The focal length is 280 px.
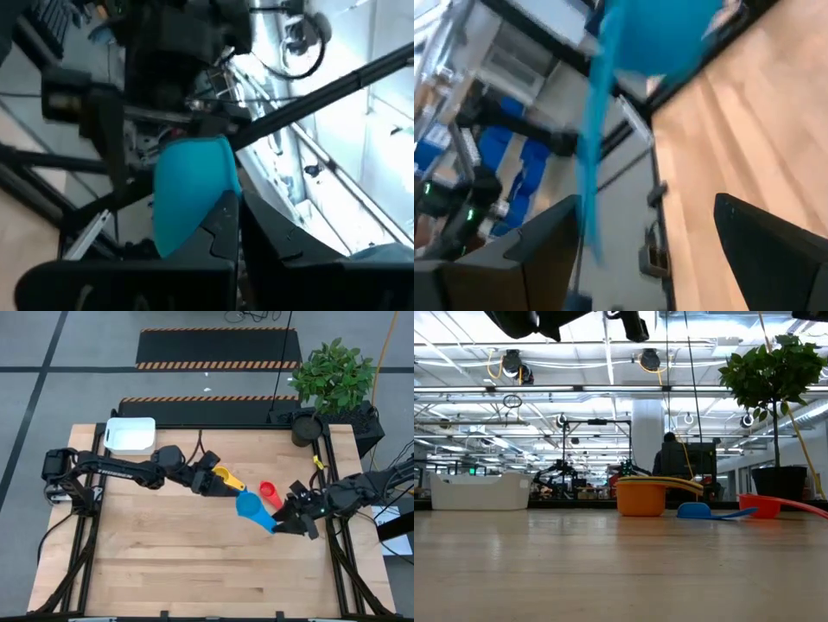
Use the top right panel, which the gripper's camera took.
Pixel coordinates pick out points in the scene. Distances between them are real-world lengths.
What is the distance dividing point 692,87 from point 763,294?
2.114 ft

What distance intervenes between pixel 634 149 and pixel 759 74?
358mm

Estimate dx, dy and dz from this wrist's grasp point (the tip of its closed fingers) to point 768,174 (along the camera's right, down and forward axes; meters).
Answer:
(0.203, 0.009, 0.294)

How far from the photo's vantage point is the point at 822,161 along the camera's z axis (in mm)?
351

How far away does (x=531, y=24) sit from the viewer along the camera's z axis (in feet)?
1.97

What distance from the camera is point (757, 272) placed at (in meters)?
0.08

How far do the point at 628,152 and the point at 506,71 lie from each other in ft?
13.88

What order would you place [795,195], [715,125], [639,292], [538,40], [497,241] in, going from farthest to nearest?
[538,40] > [715,125] > [639,292] > [795,195] > [497,241]

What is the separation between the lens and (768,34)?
541 mm

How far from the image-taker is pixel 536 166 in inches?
141.14

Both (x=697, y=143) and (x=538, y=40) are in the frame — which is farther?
(x=538, y=40)

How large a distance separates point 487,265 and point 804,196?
390 mm

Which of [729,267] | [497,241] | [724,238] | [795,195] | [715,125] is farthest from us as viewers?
[715,125]

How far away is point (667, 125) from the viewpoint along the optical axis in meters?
0.68

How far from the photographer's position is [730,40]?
24.74 inches

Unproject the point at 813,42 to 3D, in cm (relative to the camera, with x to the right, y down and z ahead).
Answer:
(30.7, -18.0, 44.4)

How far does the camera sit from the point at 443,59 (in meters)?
3.86

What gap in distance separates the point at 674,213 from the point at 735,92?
26.1 cm

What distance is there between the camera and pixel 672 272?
1.515ft

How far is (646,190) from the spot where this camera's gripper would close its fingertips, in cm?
52.6

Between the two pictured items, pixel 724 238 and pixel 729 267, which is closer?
pixel 724 238

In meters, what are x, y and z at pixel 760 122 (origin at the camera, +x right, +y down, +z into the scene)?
(0.230, -0.054, 0.458)

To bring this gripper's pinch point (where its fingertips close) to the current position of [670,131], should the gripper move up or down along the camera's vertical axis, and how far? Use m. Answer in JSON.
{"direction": "up", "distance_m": 0.075}

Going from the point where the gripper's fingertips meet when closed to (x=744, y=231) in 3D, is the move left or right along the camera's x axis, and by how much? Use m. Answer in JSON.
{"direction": "right", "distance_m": 0.027}

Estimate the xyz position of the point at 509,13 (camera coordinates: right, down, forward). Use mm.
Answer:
(-234, -297, 582)

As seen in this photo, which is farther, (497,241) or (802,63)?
(802,63)

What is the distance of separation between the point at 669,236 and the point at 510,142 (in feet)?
11.03
